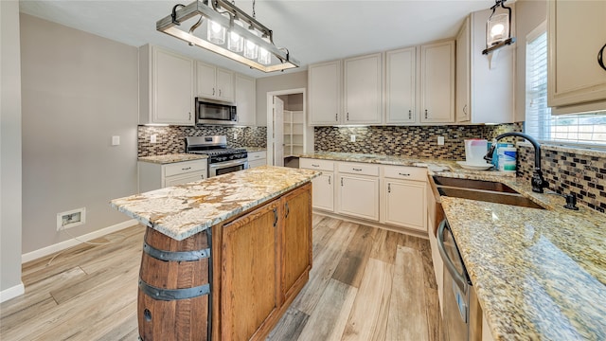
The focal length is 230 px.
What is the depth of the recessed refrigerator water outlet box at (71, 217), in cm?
262.5
